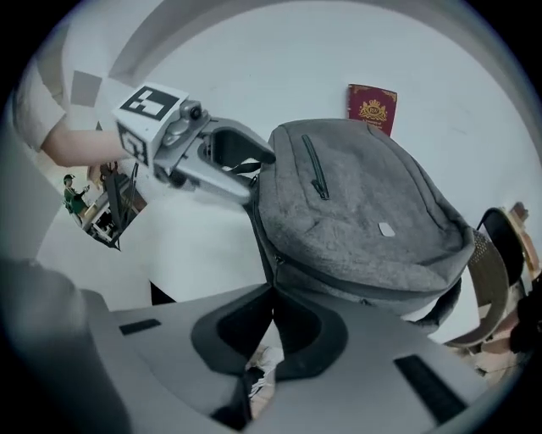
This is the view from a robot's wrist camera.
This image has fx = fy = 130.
### Depth reading at the point at 264,103?
[A] 40 cm [B] 18 cm [C] 8 cm
[A]

### Less than 57 cm from the camera: is that where the point at 215,223 is?
[A] No [B] Yes
[B]

### How far is the point at 212,227 from where the picture was taken?
[A] 14 cm [B] 9 cm [C] 23 cm
[C]

### Find the distance between the point at 190,260 and the camera.
[A] 12 cm [B] 20 cm
[B]

